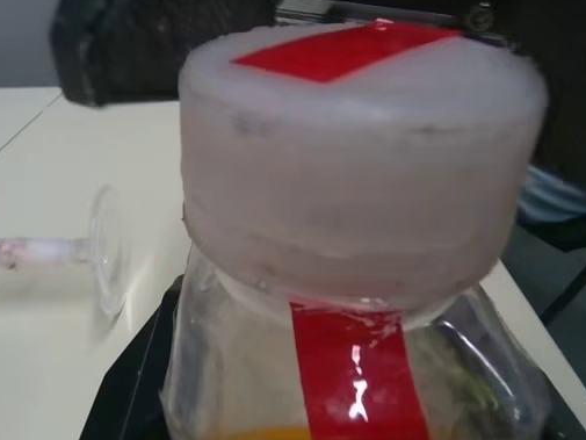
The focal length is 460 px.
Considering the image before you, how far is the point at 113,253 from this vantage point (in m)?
0.287

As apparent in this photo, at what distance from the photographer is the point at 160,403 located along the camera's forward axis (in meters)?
0.060

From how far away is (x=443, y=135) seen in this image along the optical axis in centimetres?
6.9

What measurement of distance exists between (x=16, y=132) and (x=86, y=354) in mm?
312

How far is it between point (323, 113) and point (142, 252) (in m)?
0.247

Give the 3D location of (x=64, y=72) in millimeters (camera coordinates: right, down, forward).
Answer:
(-34, -22, 67)

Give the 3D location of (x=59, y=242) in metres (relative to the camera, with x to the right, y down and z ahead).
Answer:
(-0.121, 0.011, 0.231)

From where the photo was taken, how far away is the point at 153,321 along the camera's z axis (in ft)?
0.228

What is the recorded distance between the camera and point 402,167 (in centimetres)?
6.8

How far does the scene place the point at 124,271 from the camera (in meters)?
0.276

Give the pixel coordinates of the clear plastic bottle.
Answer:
(359, 424)

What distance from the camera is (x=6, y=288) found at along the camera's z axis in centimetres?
25.7

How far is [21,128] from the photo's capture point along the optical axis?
44.8cm
